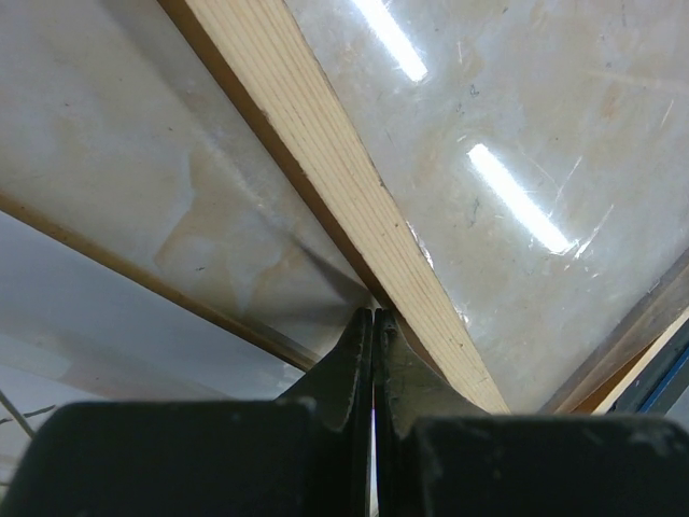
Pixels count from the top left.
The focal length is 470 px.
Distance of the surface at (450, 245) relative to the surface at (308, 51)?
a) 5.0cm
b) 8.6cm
b) 8.6cm

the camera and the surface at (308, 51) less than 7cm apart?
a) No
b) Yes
a) No

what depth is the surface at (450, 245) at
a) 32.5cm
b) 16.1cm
b) 16.1cm

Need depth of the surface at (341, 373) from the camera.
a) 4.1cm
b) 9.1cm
b) 9.1cm

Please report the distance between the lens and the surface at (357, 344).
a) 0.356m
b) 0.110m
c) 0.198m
b) 0.110m

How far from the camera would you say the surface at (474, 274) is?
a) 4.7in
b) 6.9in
b) 6.9in

